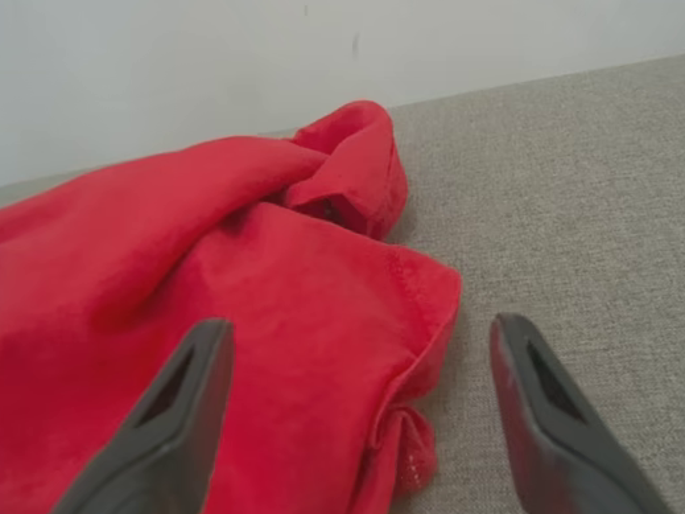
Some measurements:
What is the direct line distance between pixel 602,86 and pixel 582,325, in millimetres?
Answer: Somewhere around 196 mm.
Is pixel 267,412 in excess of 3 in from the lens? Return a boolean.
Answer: True
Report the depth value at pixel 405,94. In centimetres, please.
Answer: Depth: 54.6 cm.
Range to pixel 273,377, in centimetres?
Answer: 15.8 cm or so.
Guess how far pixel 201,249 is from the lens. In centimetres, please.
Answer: It's roughly 19.2 cm from the lens.
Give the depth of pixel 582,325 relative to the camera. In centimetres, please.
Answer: Depth: 19.4 cm.
